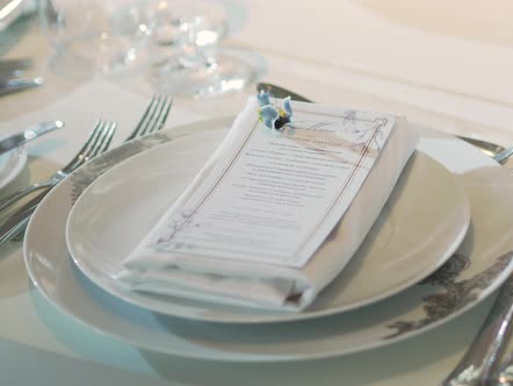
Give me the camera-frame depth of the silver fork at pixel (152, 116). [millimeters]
857
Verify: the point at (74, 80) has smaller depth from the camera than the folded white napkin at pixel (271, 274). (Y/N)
N
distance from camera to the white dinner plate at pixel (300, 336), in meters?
0.583
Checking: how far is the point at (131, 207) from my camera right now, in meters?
0.679
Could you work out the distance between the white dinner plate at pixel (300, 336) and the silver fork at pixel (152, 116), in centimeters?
32.4
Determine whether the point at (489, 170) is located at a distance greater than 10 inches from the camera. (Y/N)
Y
